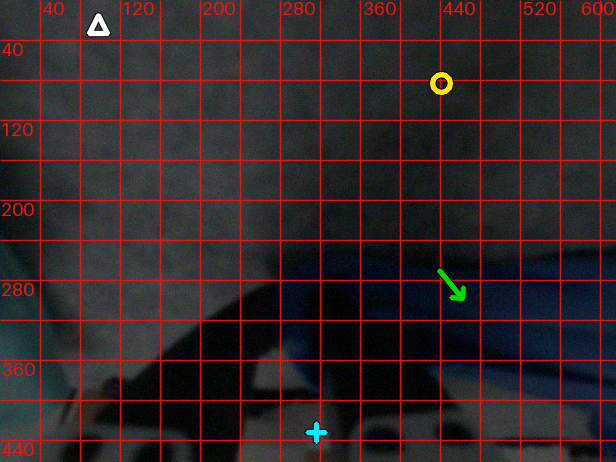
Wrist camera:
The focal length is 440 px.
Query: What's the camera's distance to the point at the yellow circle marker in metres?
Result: 0.069 metres
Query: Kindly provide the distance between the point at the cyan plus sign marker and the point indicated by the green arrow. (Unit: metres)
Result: 0.145 metres
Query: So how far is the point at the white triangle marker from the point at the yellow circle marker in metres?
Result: 0.052 metres
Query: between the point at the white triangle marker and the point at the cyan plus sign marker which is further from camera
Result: the point at the cyan plus sign marker
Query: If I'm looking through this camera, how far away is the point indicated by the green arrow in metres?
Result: 0.107 metres
